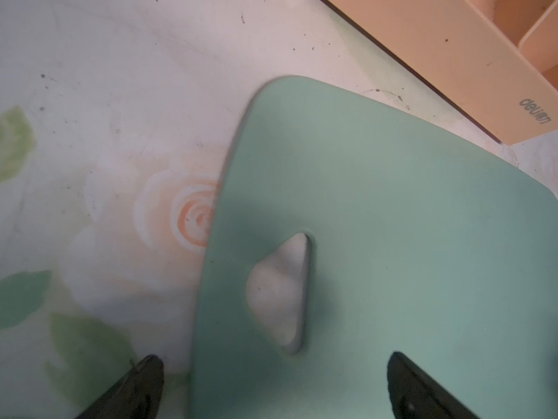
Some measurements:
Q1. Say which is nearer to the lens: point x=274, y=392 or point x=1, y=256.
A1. Of point x=274, y=392 and point x=1, y=256, the lower depth value goes to point x=1, y=256.

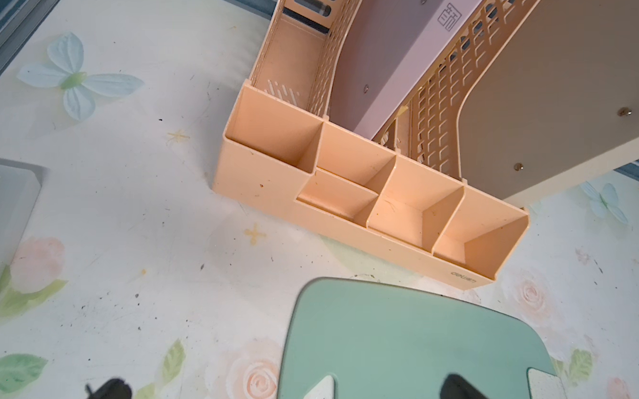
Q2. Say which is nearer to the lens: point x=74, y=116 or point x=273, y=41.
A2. Of point x=74, y=116 and point x=273, y=41, the lower depth value goes to point x=74, y=116.

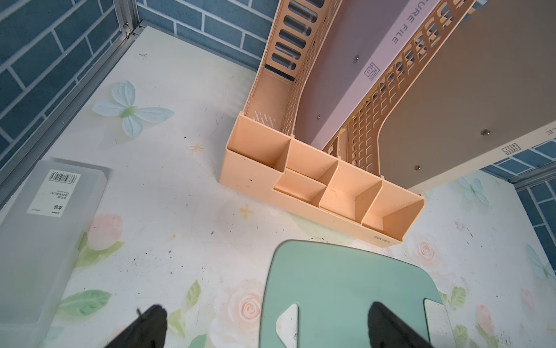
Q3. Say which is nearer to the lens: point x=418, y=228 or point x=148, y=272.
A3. Of point x=418, y=228 and point x=148, y=272, the lower depth value goes to point x=148, y=272.

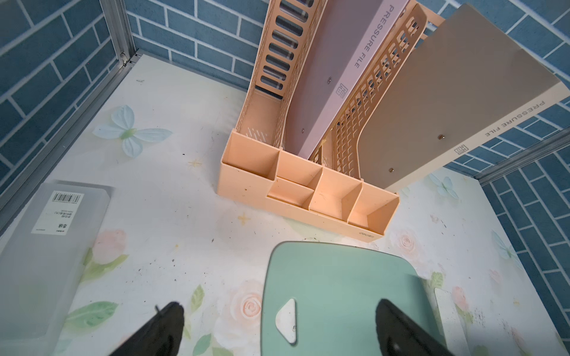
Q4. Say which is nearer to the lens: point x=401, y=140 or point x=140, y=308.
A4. Of point x=401, y=140 and point x=140, y=308, the lower depth value goes to point x=140, y=308.

